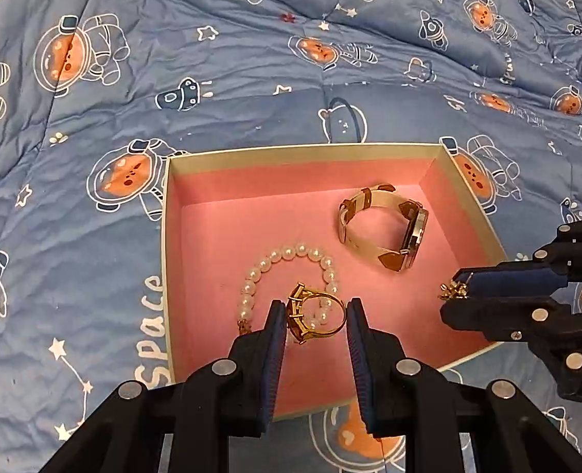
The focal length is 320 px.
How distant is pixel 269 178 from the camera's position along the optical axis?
0.690 feet

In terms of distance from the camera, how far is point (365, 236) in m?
0.217

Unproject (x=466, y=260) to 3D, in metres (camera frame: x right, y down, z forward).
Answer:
(0.127, 0.018, 0.203)

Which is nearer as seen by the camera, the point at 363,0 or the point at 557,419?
the point at 557,419

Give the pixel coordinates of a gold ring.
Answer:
(313, 315)

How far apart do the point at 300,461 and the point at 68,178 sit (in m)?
0.263

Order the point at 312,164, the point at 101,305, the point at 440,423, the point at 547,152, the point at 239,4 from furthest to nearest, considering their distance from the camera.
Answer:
1. the point at 239,4
2. the point at 547,152
3. the point at 312,164
4. the point at 101,305
5. the point at 440,423

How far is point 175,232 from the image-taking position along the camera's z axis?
180 millimetres

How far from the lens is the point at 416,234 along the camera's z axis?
7.25 inches

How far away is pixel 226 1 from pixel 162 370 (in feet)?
1.225

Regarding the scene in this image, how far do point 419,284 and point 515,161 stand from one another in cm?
19.5

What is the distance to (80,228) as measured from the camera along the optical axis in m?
0.193

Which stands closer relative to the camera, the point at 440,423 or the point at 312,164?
the point at 440,423

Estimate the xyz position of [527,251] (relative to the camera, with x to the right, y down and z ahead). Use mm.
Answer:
(207, 15, 221)

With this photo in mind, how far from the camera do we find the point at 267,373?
83 millimetres

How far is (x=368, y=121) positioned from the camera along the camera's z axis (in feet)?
0.841

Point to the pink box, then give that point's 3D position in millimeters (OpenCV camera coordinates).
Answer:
(196, 209), at (-66, -18, 213)

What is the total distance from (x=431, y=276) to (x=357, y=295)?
0.194 ft

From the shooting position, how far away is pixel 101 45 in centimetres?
22.9
